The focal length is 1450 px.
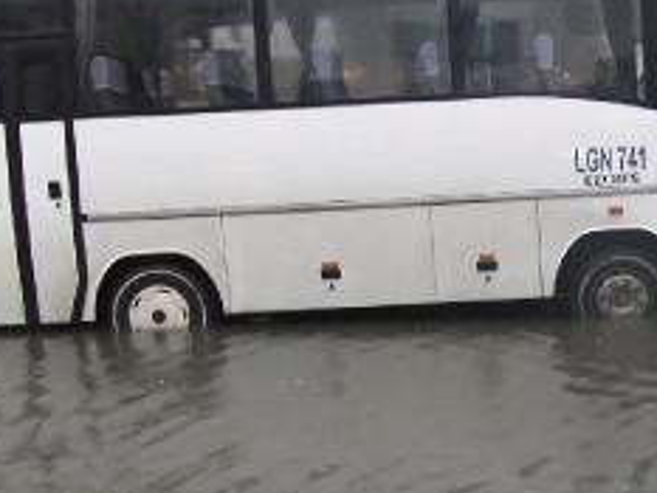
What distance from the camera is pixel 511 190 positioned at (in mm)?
10368

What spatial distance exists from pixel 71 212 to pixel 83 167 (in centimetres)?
34

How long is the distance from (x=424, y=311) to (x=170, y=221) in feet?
7.31

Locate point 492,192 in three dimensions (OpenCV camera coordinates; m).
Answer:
(1.18, -0.39, 10.39)

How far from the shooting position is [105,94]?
10.7 metres

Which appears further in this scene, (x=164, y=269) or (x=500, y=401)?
(x=164, y=269)

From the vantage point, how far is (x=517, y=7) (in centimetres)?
1027

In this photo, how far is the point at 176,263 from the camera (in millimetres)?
10963

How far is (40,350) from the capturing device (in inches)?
418

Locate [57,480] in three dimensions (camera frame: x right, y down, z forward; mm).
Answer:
(-1281, 1120, 7071)

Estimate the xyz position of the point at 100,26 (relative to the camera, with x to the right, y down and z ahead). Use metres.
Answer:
(-1.60, -1.56, 10.65)

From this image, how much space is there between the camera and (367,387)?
8847mm

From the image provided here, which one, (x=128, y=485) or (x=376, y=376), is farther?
(x=376, y=376)

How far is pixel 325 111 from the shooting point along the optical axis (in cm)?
1051

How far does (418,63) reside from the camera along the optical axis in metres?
10.5

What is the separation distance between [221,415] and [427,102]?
10.6 ft

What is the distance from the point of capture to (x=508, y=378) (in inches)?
347

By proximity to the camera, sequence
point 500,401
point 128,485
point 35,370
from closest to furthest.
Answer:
1. point 128,485
2. point 500,401
3. point 35,370

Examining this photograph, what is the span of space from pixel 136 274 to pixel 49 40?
1783mm

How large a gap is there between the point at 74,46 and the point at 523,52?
318cm

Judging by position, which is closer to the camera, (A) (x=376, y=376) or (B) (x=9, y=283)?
(A) (x=376, y=376)

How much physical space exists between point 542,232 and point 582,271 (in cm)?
42

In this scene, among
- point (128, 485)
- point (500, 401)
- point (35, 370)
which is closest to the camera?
point (128, 485)
